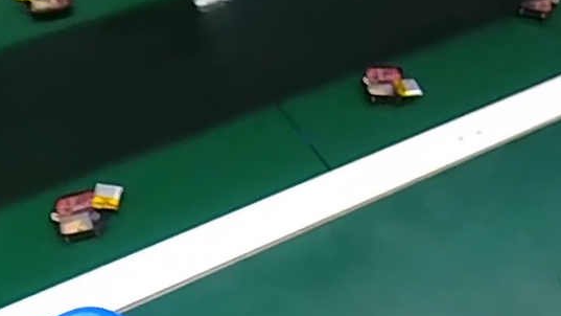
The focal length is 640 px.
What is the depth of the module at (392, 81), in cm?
61.4
